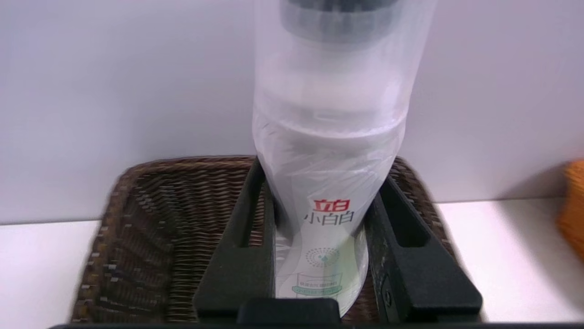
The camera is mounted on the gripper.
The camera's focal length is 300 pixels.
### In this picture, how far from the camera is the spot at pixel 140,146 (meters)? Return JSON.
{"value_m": 0.286}

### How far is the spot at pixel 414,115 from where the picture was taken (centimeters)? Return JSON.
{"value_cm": 29.5}

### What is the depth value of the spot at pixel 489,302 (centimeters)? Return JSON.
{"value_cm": 32.8}

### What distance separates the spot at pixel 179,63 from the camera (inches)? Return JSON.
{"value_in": 9.0}

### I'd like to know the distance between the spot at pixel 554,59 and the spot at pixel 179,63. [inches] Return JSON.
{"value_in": 12.9}

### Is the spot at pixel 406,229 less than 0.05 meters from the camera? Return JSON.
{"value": false}

